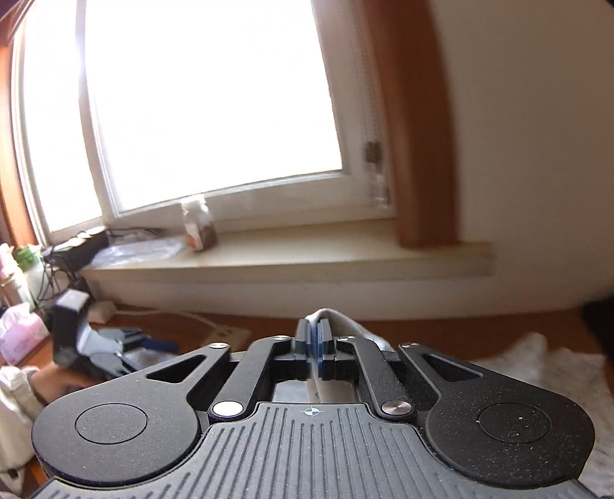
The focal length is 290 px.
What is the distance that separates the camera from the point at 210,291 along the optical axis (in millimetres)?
443

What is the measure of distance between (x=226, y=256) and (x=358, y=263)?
0.177m

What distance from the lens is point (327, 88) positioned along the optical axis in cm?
38.5

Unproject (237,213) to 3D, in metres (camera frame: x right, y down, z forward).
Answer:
(-0.132, -0.073, 0.483)

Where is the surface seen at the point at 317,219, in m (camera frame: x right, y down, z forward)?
(0.006, -0.057, 0.450)

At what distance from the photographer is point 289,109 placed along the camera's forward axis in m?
0.425

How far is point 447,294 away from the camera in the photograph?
34.9 cm

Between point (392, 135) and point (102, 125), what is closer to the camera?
point (392, 135)

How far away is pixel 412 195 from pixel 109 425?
1.039 ft

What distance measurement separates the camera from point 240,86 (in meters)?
0.422

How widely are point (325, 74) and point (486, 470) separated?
45.3cm

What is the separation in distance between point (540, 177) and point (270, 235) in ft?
1.234

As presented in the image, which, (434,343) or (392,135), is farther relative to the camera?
(434,343)

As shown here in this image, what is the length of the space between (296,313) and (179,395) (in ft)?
1.210

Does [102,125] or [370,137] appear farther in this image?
[102,125]

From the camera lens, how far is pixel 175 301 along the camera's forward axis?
0.479 meters

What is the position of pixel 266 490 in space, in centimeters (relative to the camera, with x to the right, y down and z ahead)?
(-0.7, 3.7, 3.4)

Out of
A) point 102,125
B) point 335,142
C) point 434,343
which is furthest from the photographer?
point 102,125

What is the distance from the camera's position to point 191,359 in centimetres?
8.1

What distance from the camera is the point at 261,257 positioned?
0.352 m

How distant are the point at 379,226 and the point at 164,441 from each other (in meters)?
0.376

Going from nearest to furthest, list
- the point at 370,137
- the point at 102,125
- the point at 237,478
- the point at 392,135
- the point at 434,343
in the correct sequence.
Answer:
1. the point at 237,478
2. the point at 392,135
3. the point at 434,343
4. the point at 370,137
5. the point at 102,125

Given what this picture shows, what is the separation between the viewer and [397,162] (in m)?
0.290
